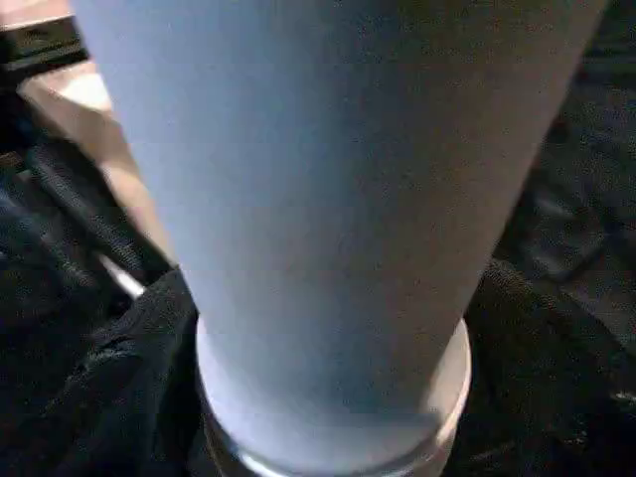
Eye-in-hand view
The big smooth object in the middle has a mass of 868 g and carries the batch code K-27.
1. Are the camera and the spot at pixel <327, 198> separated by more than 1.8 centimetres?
yes
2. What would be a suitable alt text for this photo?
A blurry close-up of a smooth, pale grey, rounded object against dark surroundings.
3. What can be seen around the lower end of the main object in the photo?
A light-coloured, ring-like rim curves around its lower end.
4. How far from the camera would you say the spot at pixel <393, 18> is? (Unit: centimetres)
roughly 3.3 centimetres
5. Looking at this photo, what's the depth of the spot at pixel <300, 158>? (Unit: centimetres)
roughly 4.1 centimetres
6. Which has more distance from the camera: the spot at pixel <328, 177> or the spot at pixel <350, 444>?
the spot at pixel <350, 444>
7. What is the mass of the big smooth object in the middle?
868 g
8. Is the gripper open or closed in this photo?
That can't be told, because no gripper jaws can be clearly made out.
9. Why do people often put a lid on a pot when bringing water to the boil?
A lid traps heat and steam, so the water boils sooner.
